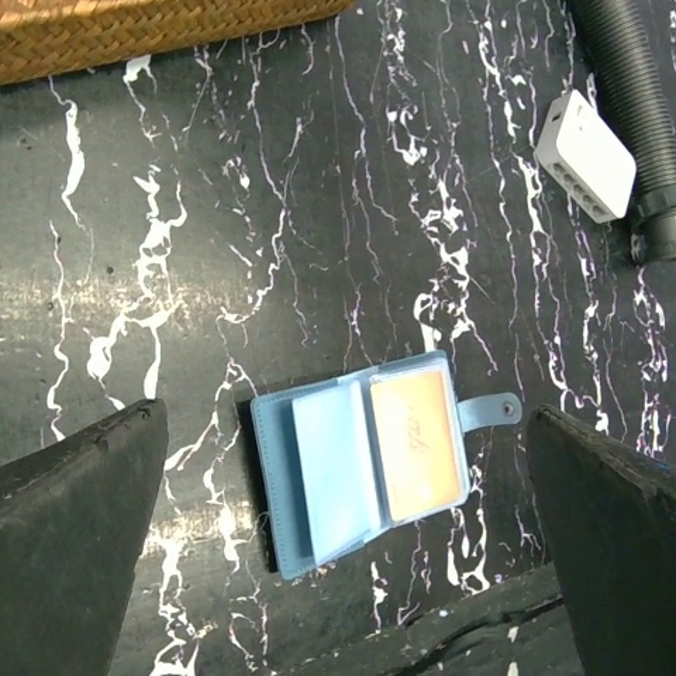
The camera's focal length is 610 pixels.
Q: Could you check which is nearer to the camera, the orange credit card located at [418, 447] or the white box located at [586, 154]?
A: the orange credit card
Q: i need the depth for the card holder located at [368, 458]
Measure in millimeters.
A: approx. 371 millimeters
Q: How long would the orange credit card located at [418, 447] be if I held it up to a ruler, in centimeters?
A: approx. 9.0 centimeters
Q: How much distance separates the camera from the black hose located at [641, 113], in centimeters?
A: approx. 55.6 centimeters
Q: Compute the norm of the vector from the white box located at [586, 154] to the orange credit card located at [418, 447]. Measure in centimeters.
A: approx. 30.8 centimeters
